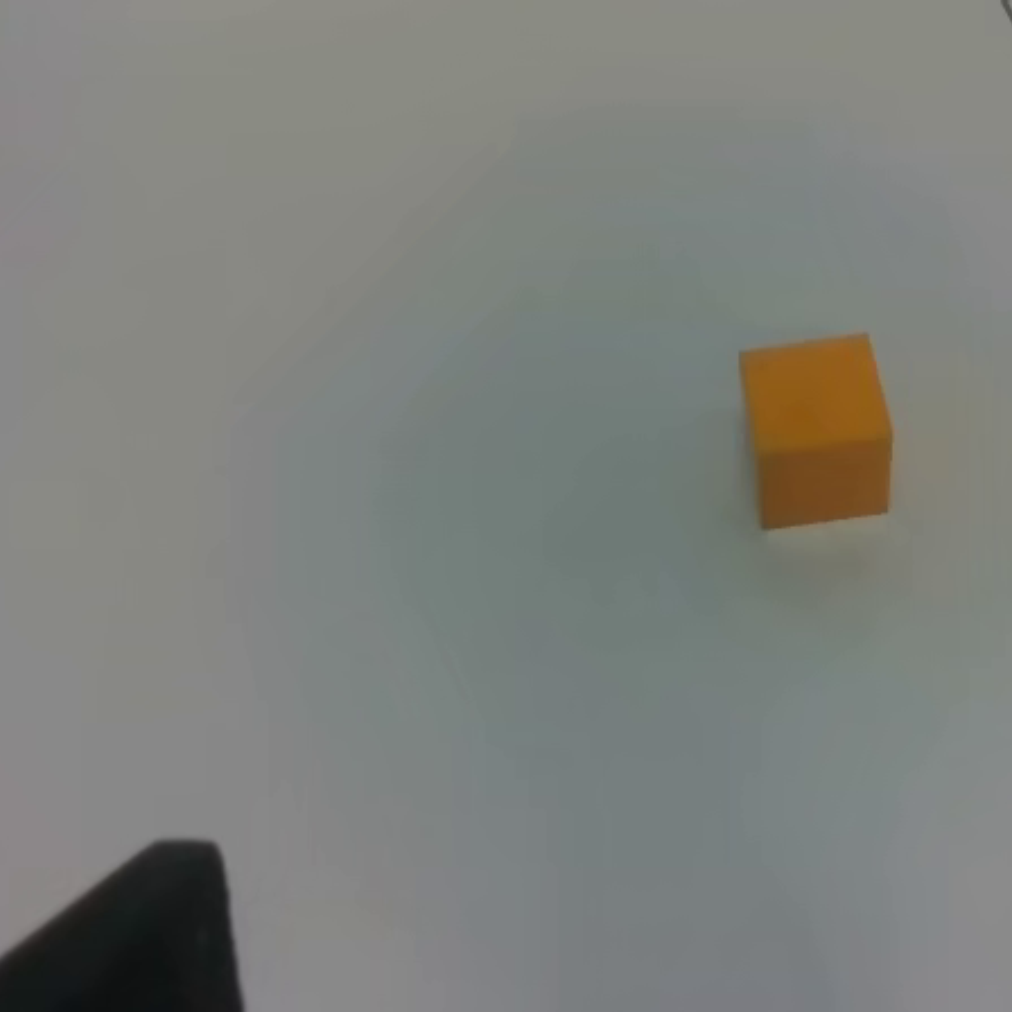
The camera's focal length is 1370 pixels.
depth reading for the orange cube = 39.9 centimeters
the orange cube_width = 3.9 centimeters
